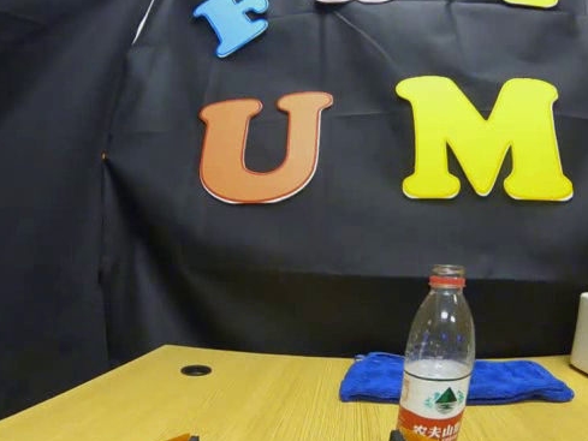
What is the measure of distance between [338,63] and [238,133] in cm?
28.2

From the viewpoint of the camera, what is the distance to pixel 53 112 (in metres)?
0.75

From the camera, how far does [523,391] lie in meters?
0.40

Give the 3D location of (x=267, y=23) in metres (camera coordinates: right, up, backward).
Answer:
(-0.069, 0.593, -0.886)

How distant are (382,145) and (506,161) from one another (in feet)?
0.77

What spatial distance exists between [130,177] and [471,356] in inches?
32.14

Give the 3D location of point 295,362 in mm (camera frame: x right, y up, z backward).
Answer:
(2, -273, -613)

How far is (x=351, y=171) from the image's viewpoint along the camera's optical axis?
0.71m

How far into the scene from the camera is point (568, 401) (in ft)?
1.20

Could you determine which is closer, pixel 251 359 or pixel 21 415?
pixel 21 415

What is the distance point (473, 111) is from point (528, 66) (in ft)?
0.69

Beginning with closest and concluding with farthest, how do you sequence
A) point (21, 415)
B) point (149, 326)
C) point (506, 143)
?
1. point (21, 415)
2. point (506, 143)
3. point (149, 326)

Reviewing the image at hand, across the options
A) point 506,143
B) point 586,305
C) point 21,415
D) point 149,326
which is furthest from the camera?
point 149,326

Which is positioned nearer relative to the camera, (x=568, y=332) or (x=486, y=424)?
(x=486, y=424)

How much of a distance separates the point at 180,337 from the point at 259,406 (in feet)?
1.34

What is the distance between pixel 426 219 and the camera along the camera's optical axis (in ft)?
2.12

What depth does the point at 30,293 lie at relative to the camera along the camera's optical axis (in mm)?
645

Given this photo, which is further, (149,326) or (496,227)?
(149,326)

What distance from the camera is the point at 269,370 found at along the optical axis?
0.57 meters

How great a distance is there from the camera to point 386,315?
2.141 feet

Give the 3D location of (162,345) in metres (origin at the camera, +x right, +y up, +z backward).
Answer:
(-0.295, -0.306, -0.775)

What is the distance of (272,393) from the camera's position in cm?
46.8

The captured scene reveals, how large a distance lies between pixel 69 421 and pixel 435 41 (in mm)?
986
